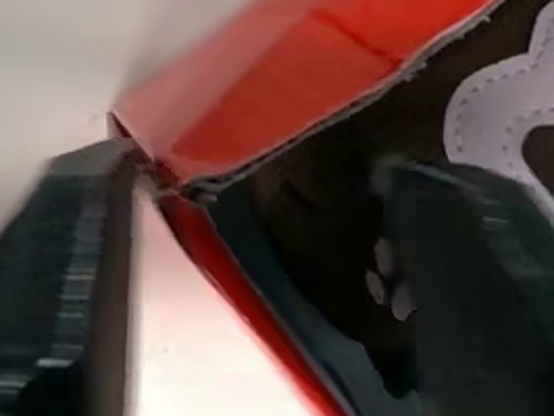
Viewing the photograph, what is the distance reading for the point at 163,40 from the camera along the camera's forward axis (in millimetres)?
147

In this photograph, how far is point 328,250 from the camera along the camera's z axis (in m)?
0.14

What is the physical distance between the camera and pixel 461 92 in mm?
153

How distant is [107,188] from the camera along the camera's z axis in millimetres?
85

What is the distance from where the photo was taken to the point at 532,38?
14.9 cm

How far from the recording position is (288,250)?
138 mm

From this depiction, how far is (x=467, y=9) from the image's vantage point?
10.4 cm

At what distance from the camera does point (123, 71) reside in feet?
0.48

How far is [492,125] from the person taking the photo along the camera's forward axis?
0.15 meters

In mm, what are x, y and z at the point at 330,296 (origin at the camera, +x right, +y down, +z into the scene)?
(8, 14, 138)
